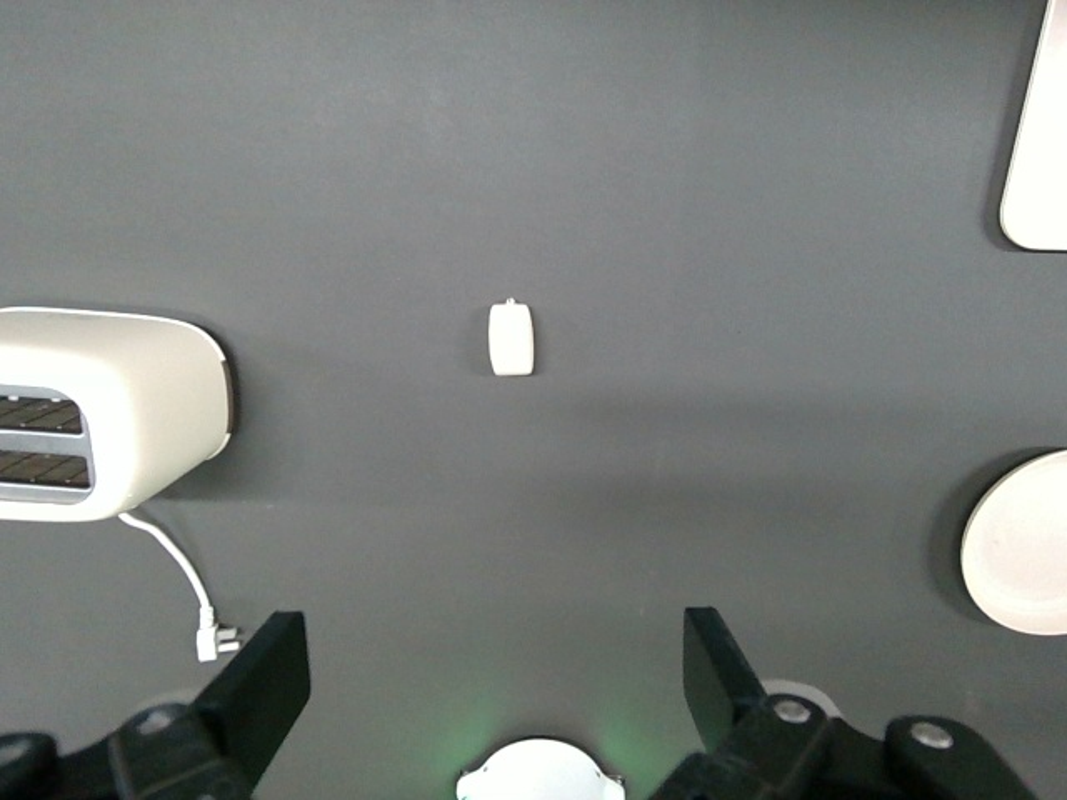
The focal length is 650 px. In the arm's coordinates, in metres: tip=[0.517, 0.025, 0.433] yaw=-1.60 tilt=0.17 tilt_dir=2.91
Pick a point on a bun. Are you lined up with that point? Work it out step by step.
Bun: pixel (512, 339)
Where the gripper would land: (543, 354)
Offset right in the image: about -0.026 m
Offset up in the image: about 0.017 m
Image right, in the arm's axes = (cos(yaw), sin(yaw)) = (cos(-1.60), sin(-1.60)) = (-0.029, -1.000)
Image up, in the arm's axes = (-sin(yaw), cos(yaw)) = (1.000, -0.029)
Move = offset right * image right + offset up * image up = -0.026 * (-0.029, -1.000) + 0.017 * (1.000, -0.029) = (0.018, 0.026) m
Target = tip + move = (0.517, 0.025) + (0.018, 0.026) = (0.535, 0.051) m
Length of the move = sqrt(0.018^2 + 0.026^2) = 0.032 m
Lined up (within 0.02 m)? 0.032 >= 0.02, so no
